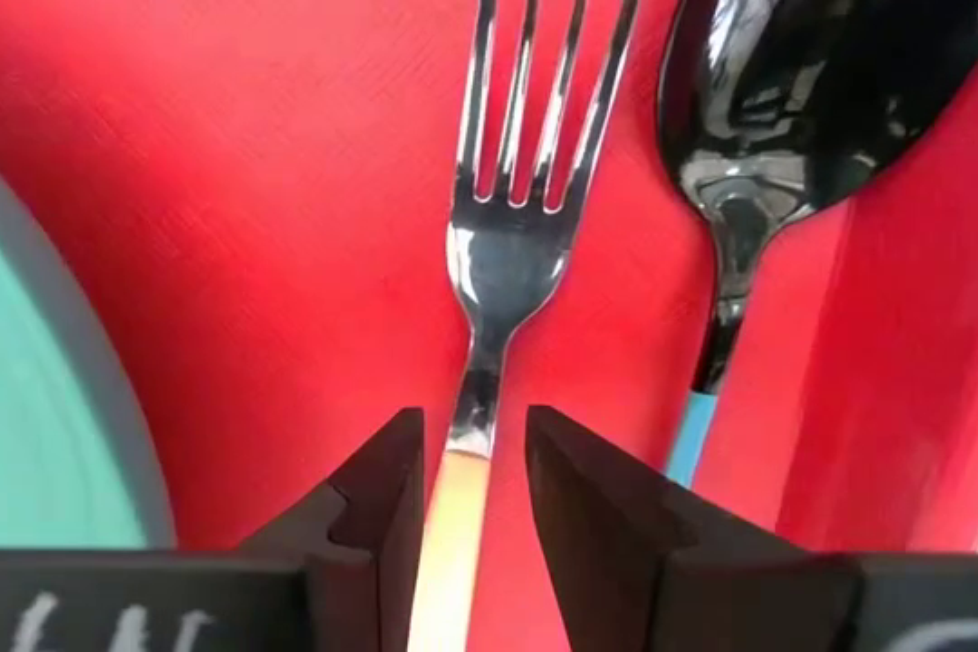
(1) teleop check: sideways distance from claw to the tray seen at [250, 236] in millimeters? Number only. Count right as positive.
Solution: -43
(2) Distance the end effector must still advance to draw even with the tray seen at [250, 236] in millimeters? Number only.
Solution: 19
(3) Looking at the wrist camera feed, what's the up/down separation between the tray seen at [250, 236] and the gripper's pointing line in millimeters? Number only. Positive means down.
Solution: -32
